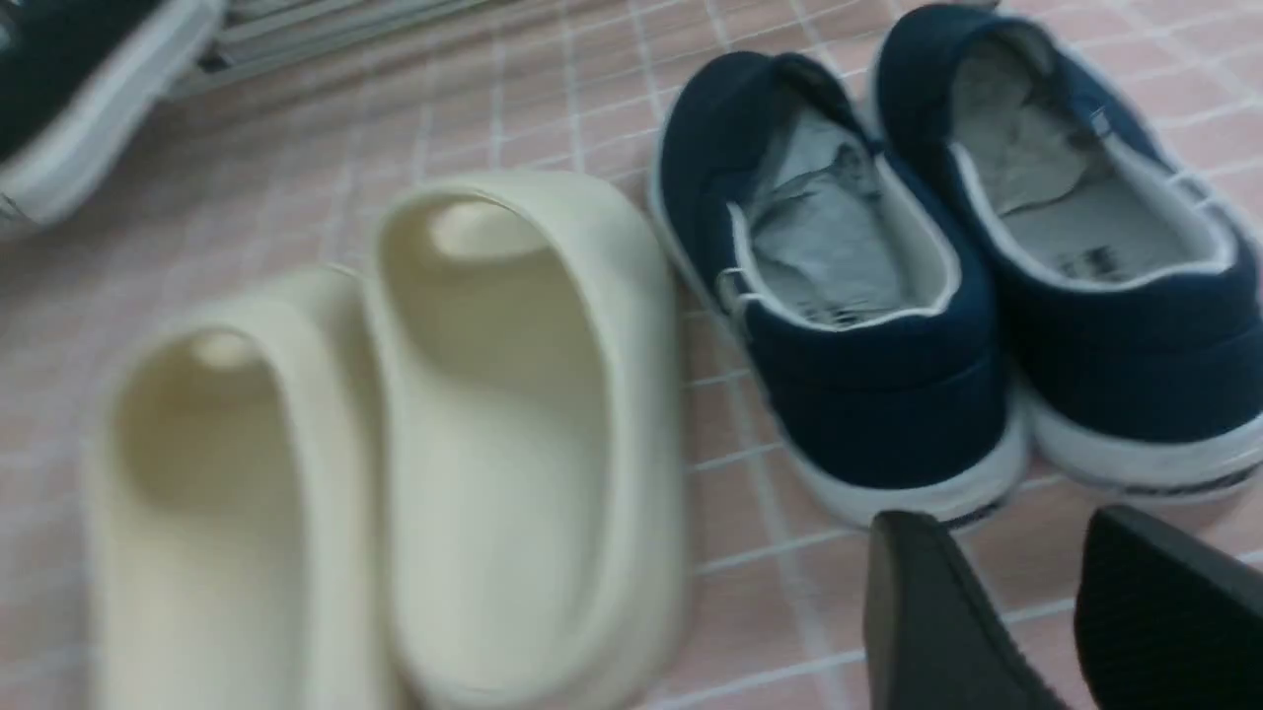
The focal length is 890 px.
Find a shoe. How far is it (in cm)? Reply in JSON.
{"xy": [809, 235], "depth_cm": 32.2}
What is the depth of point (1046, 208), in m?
0.316
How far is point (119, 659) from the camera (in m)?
0.284
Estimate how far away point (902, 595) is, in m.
0.093
